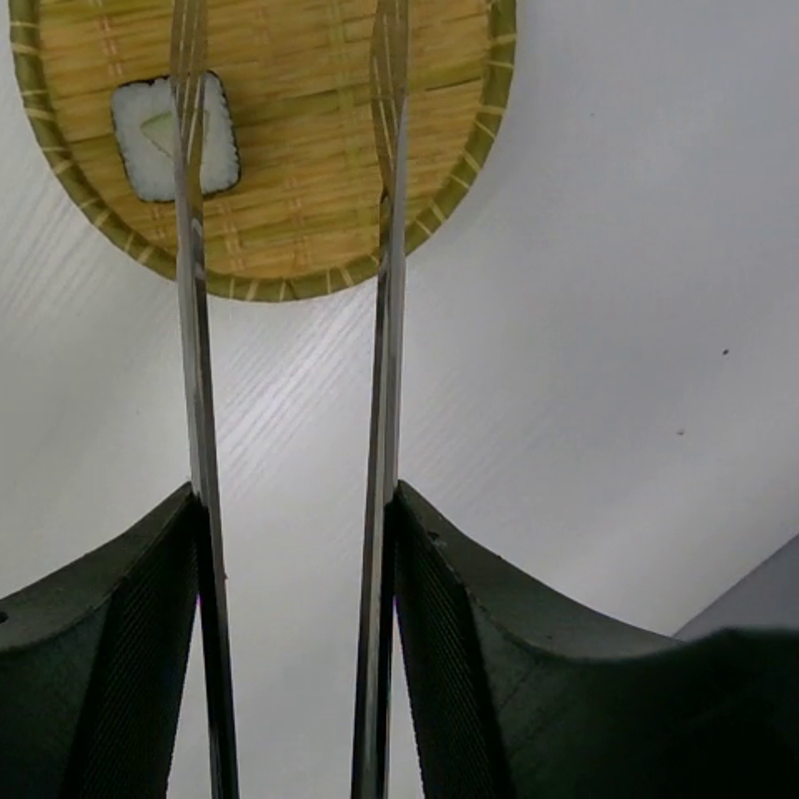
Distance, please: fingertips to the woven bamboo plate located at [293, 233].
~14.3 centimeters

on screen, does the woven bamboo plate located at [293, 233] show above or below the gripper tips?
above

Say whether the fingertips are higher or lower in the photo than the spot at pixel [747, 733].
higher

